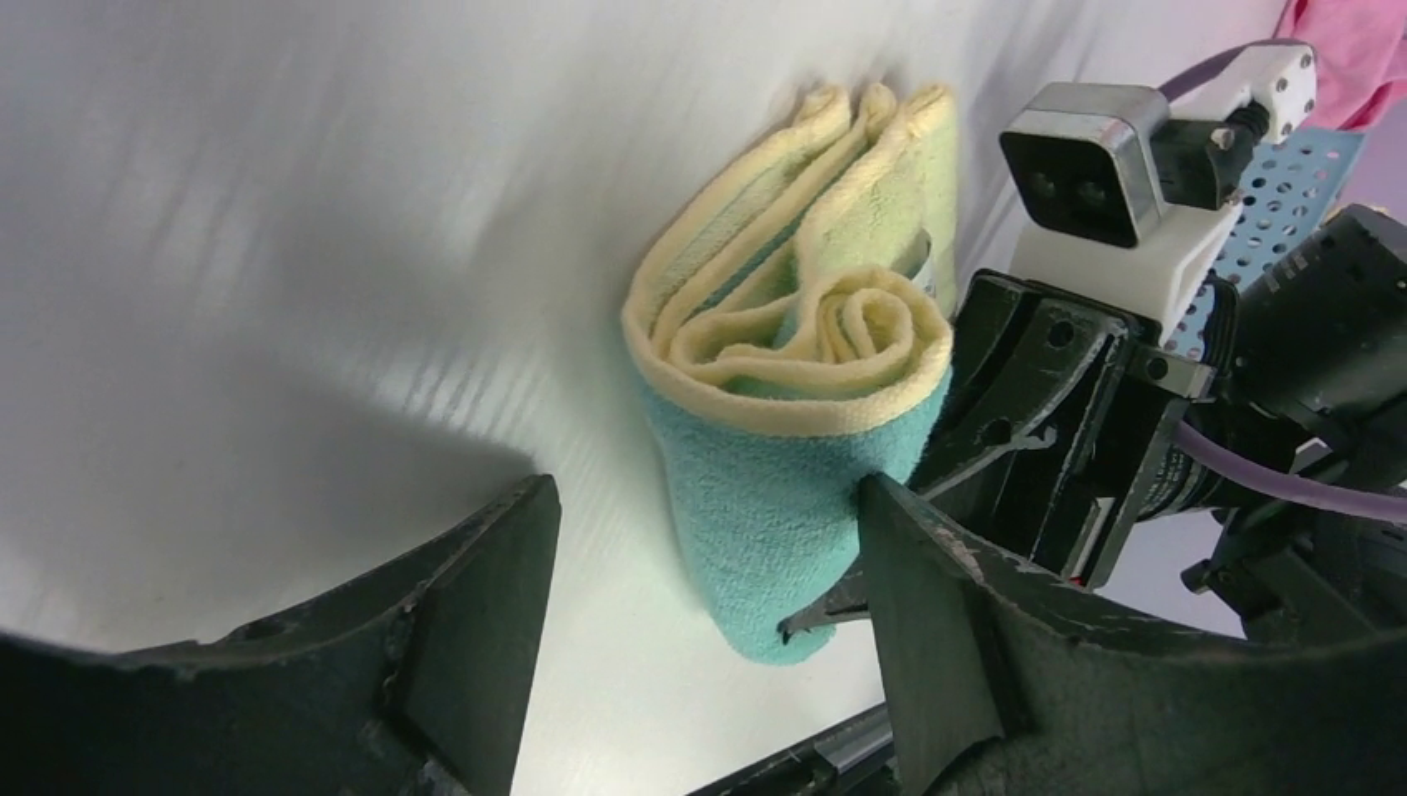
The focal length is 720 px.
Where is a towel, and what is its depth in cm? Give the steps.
Location: (788, 332)
Endpoints: (640, 372), (948, 376)
Size in pixels = √((948 - 640)² + (376 - 372)²) = 308 px
Physical size ≈ 5.9 cm
Distance = focal length · physical size / size in pixels = 720 · 5.9 / 308 = 13.8 cm
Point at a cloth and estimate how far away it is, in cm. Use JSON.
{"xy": [1369, 78], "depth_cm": 55.7}
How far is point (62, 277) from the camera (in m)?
0.08
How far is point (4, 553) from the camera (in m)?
0.09
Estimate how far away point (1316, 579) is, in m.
0.23
